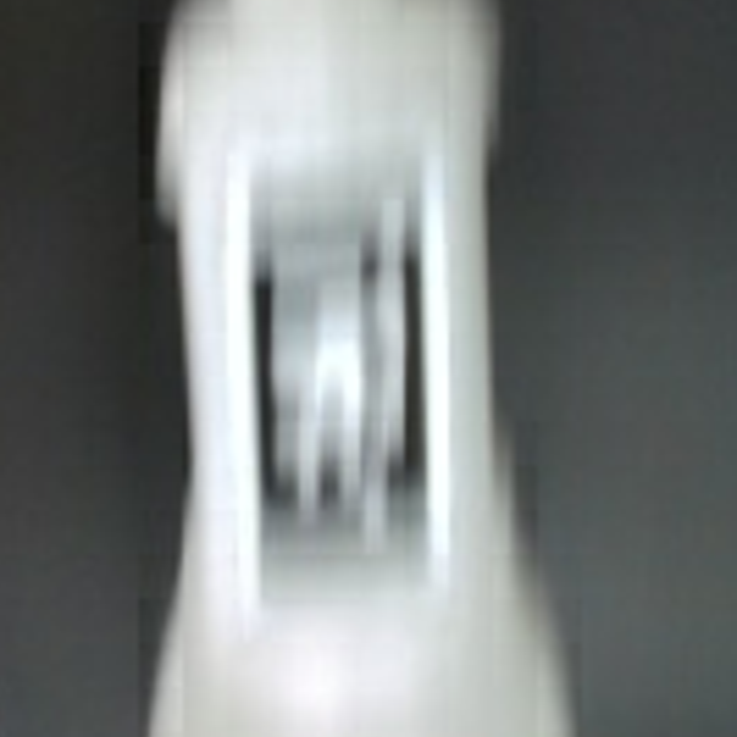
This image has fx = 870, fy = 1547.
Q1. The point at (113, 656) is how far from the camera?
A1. Roughly 6.2 inches.

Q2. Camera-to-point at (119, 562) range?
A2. Roughly 6.1 inches.

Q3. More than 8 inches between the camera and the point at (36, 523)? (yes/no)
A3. No.

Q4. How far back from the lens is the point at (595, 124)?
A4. Roughly 6.0 inches.

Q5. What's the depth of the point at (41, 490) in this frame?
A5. Roughly 5.9 inches.

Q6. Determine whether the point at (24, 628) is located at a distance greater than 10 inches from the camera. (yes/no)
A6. No.

